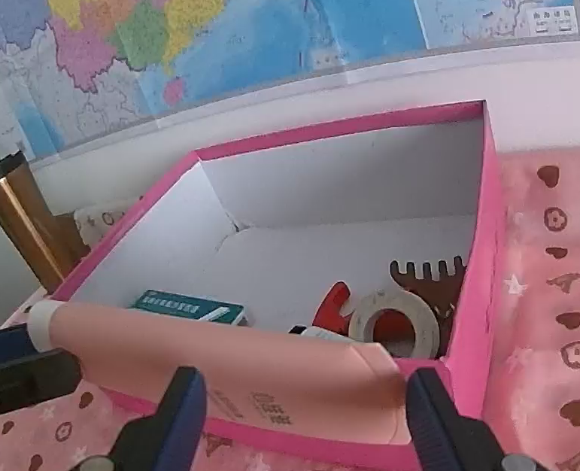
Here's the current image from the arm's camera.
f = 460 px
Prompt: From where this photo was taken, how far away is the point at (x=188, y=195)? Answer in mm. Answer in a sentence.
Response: The point at (x=188, y=195) lies at roughly 455 millimetres from the camera.

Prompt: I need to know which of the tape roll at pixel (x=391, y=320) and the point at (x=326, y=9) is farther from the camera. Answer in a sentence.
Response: From the camera's viewpoint, the farther of the tape roll at pixel (x=391, y=320) and the point at (x=326, y=9) is the point at (x=326, y=9).

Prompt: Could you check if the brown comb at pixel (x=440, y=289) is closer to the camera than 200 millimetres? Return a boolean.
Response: false

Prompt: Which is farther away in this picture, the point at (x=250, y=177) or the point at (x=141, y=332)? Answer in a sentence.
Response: Of the point at (x=250, y=177) and the point at (x=141, y=332), the more remote from the camera is the point at (x=250, y=177).

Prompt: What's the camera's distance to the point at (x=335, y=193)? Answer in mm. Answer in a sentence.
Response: The estimated depth of the point at (x=335, y=193) from the camera is 426 millimetres.

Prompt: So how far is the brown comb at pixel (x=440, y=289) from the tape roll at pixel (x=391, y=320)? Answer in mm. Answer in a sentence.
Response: The distance from the brown comb at pixel (x=440, y=289) to the tape roll at pixel (x=391, y=320) is 56 millimetres.

